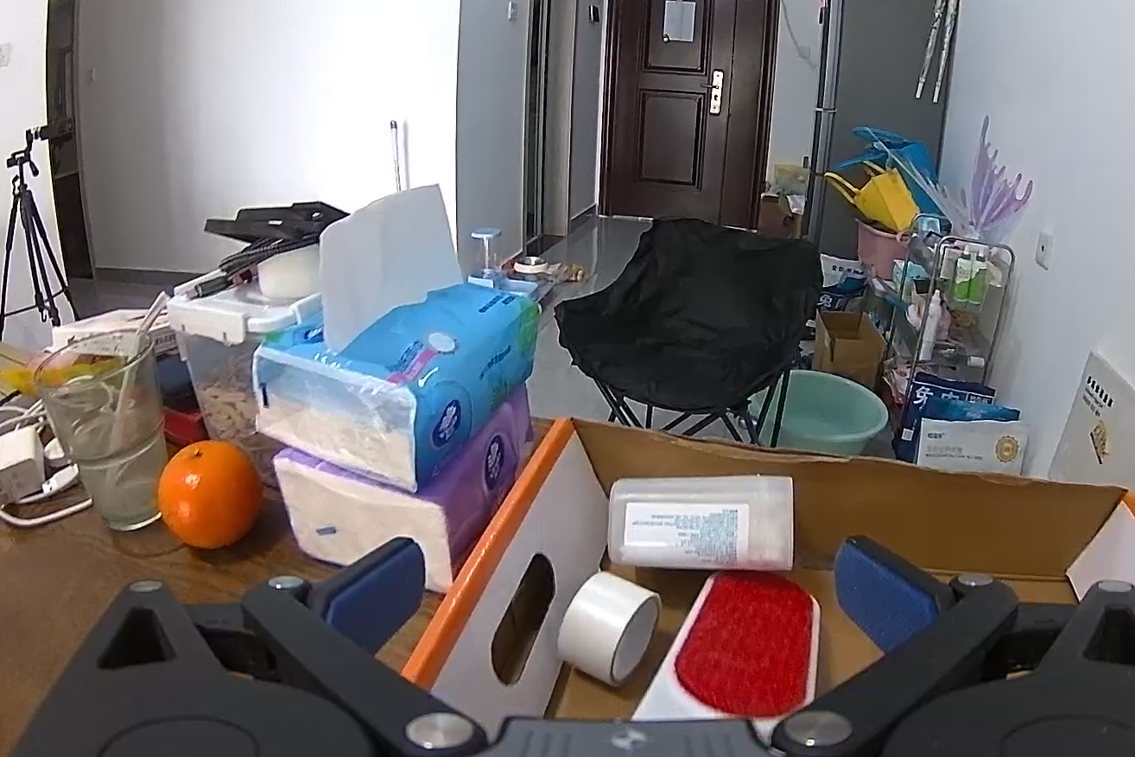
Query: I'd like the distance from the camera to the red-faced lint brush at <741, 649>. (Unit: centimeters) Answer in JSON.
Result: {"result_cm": 21}
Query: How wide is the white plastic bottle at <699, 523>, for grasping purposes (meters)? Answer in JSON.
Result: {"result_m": 0.04}
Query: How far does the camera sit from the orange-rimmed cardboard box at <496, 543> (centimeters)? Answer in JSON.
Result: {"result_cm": 24}
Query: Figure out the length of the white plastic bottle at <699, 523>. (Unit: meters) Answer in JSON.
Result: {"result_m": 0.08}
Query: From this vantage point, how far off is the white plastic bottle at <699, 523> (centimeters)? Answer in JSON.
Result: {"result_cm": 27}
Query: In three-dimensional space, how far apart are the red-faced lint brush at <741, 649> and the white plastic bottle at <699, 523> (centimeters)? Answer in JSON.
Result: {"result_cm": 7}
